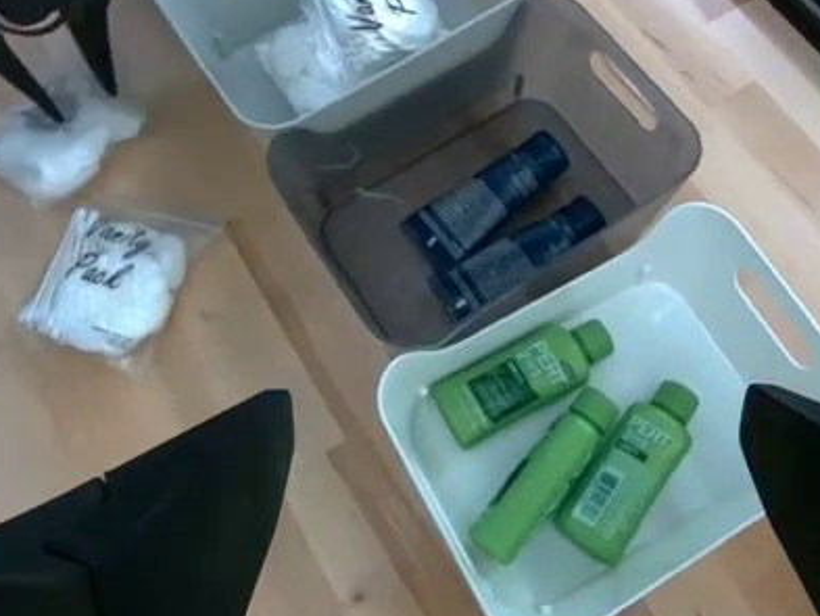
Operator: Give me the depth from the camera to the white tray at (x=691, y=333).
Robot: 39.3 centimetres
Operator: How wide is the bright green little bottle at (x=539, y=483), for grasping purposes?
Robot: 2.6 centimetres
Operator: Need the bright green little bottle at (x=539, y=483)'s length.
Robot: 9.9 centimetres
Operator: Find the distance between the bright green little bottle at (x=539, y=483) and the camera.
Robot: 32.9 centimetres
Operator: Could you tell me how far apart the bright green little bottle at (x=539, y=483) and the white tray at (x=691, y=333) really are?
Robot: 13.4 centimetres
